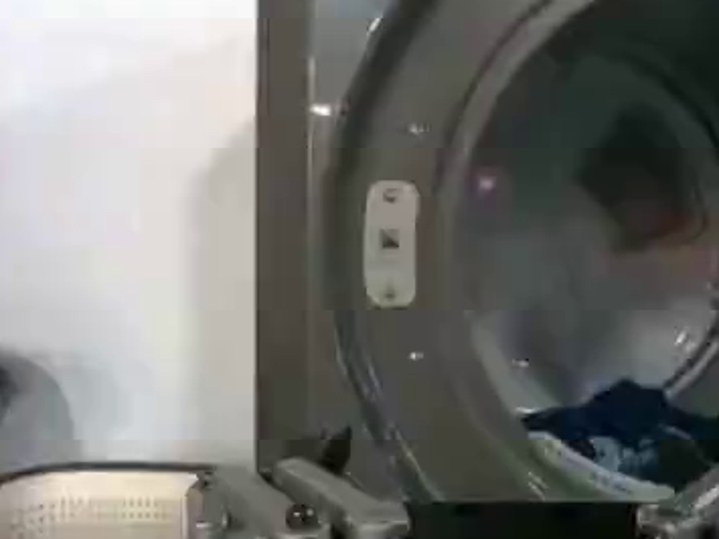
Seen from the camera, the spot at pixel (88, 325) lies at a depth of 0.224m.
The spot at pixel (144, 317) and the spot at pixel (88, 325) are 0.017m apart.
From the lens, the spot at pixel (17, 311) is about 0.226m away.
